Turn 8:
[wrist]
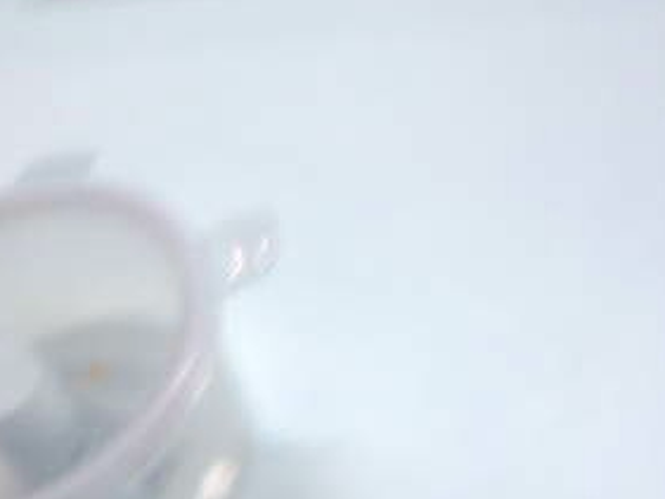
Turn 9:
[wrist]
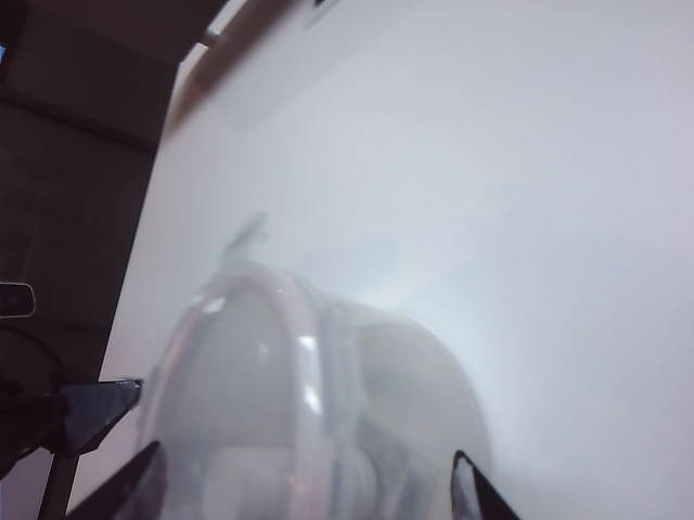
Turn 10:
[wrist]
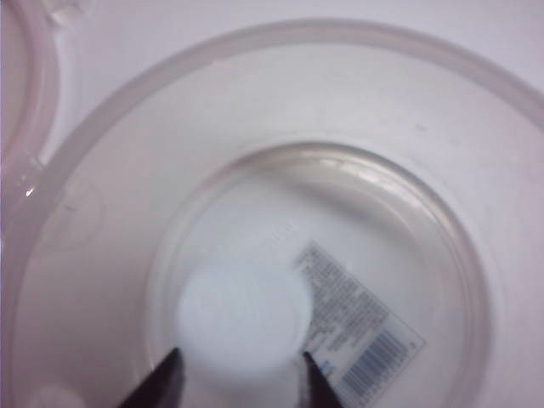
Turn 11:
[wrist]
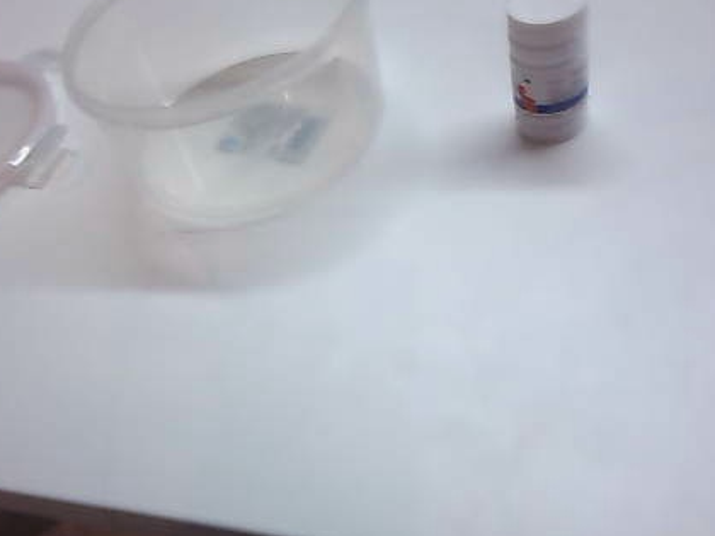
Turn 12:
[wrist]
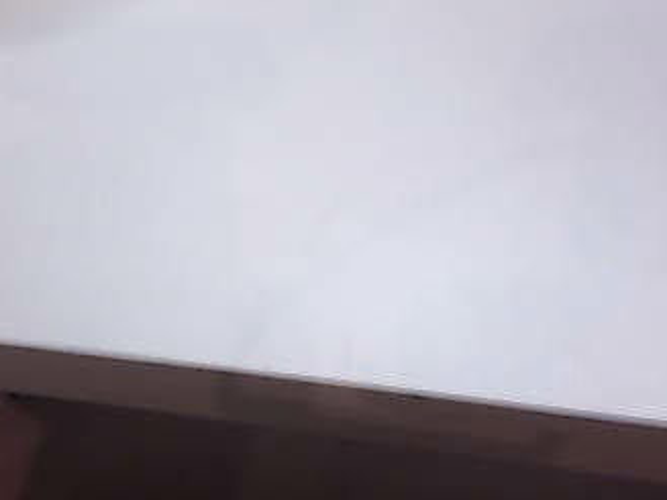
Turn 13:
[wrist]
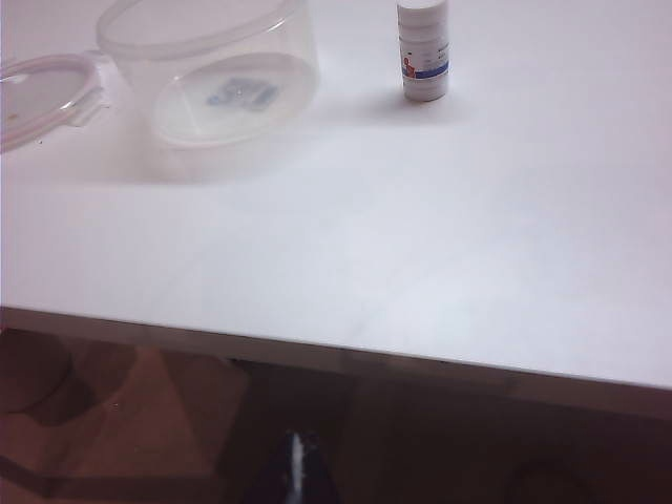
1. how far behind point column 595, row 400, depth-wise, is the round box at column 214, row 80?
122 mm
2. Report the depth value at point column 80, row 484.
943 mm
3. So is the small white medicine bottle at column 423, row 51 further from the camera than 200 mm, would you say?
yes
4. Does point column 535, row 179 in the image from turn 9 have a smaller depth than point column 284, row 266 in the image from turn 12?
yes
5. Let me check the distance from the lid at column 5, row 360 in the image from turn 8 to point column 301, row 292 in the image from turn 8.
135 mm
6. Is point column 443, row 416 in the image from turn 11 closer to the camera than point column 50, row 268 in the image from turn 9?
yes
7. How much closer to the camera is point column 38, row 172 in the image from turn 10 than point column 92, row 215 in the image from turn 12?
69 mm
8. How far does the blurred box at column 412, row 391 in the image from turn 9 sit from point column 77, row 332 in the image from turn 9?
2606 mm
